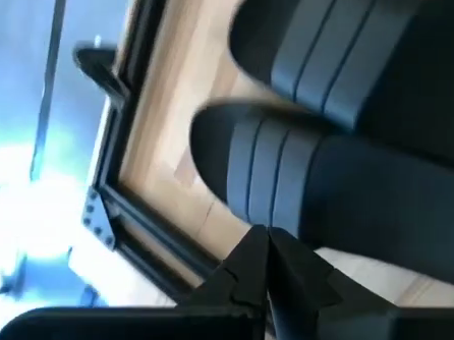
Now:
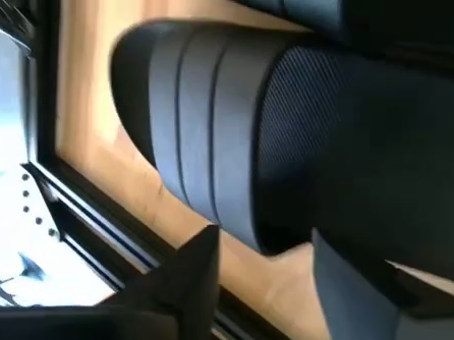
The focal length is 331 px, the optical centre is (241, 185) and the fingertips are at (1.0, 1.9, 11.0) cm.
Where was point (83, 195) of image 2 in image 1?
[143, 212]
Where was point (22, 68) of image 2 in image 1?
[109, 120]
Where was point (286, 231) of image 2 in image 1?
[315, 236]
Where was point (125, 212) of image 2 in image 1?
[175, 226]
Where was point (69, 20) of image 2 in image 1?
[150, 87]
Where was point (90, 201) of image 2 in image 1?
[149, 216]
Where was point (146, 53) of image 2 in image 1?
[226, 125]
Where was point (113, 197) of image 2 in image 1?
[165, 215]
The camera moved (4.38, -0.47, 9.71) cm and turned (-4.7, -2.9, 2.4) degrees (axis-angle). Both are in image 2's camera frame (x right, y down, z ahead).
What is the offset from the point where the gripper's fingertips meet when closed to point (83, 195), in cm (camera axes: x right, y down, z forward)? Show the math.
In image 1: (143, 212)
Lens distortion: small
Corrected for the turn = (143, 212) rotated by (4.7, 2.9, -2.4) degrees = (162, 188)
Shift in x = 162 - 83 = 79 px
Pixels from centre = 162 - 241 = -79 px
Depth = (focal length * move right - pixels from centre * move ahead) / shift = (331 * 4.38 - (-79) * 9.71) / 79 = (1449.78 - (-767.09)) / 79 = 2216.87 / 79 = 28.1 cm
Right of the camera = (x - centre x) * depth / focal length = (83 - 241) * 28.1 / 331 = -13.4 cm
Down from the camera = (y - centre y) * depth / focal length = (195 - 185) * 28.1 / 331 = 0.8 cm
Offset = (right, down, depth) - fingertips = (-13.4, 0.8, 28.1) - (1.0, 1.9, 11.0) = (-14.4, -1.1, 17.1) cm
Between the fingers? no
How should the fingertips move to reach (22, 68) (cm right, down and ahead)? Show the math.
In image 1: (109, 120)
Lens distortion: small
Corrected for the turn = (109, 120) rotated by (4.7, 2.9, -2.4) degrees = (123, 98)
Shift in x = 123 - 22 = 101 px
Pixels from centre = 123 - 241 = -118 px
Depth = (focal length * move right - pixels from centre * move ahead) / shift = (331 * 4.38 - (-118) * 9.71) / 101 = (1449.78 - (-1145.78)) / 101 = 2595.56 / 101 = 25.7 cm
Right of the camera: about -17.2 cm
Down from the camera: about -9.2 cm
Offset = (right, down, depth) - fingertips = (-17.2, -9.2, 25.7) - (1.0, 1.9, 11.0) = (-18.2, -11.1, 14.7) cm
Between the fingers? no
